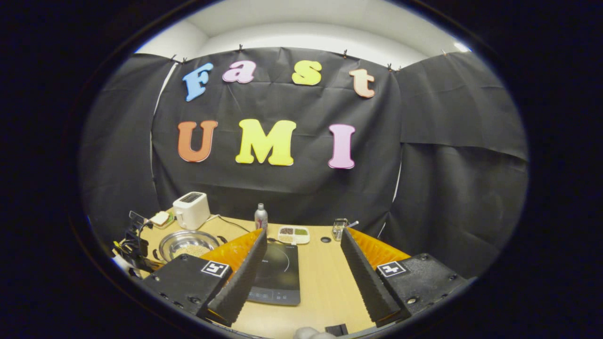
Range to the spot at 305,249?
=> 60.7 centimetres
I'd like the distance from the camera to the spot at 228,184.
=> 89.9 centimetres
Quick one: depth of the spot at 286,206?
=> 94.0 centimetres
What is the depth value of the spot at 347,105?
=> 86.9 centimetres
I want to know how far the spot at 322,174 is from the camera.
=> 91.8 centimetres
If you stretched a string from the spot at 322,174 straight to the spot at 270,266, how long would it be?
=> 64.9 centimetres
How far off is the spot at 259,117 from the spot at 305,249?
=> 87.3 centimetres
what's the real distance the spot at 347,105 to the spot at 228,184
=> 96.1 centimetres
